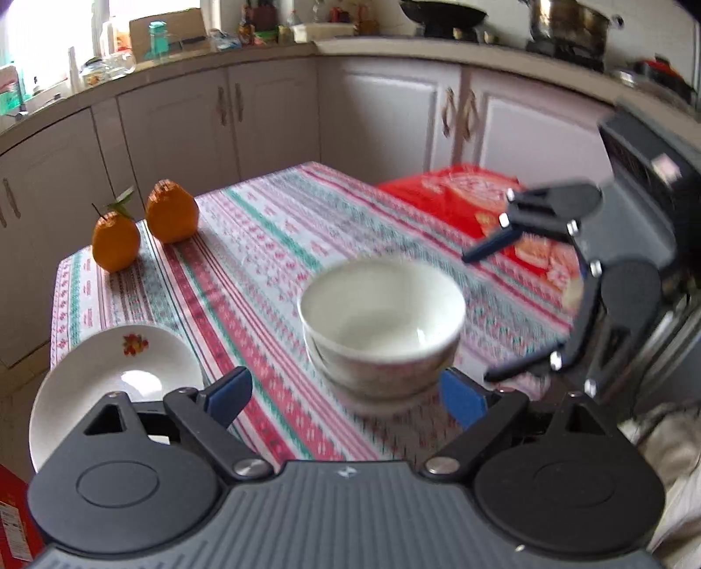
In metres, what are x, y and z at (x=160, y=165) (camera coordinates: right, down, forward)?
(-0.619, -0.427, 0.894)

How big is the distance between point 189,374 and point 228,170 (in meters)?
1.05

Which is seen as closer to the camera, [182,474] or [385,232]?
[182,474]

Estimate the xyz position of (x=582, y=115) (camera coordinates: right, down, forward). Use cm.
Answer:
(54.3, -41.4, 52.1)

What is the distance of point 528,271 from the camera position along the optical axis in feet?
1.29

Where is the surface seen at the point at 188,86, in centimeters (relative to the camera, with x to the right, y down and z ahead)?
(-51.0, -66.9, 80.1)

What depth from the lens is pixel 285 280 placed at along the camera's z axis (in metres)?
0.38

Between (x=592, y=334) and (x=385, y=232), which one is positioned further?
(x=385, y=232)

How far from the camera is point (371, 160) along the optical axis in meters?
1.12

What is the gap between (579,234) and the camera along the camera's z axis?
0.18 m

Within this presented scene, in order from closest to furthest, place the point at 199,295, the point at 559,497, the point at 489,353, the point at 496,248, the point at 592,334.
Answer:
the point at 559,497, the point at 592,334, the point at 496,248, the point at 489,353, the point at 199,295

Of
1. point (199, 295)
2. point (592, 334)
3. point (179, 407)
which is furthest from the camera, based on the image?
point (199, 295)

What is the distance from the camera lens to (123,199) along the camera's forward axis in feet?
1.16

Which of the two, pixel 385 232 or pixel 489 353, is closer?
pixel 489 353

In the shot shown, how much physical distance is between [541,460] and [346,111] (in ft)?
4.13

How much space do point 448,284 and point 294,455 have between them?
17.1cm

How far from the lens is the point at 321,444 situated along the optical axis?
0.23m

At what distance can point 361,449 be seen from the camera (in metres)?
0.23

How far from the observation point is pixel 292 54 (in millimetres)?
930

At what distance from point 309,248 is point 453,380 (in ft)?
1.06

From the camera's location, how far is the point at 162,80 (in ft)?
2.38

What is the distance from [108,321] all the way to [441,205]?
0.55 meters

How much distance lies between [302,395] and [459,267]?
0.25 metres
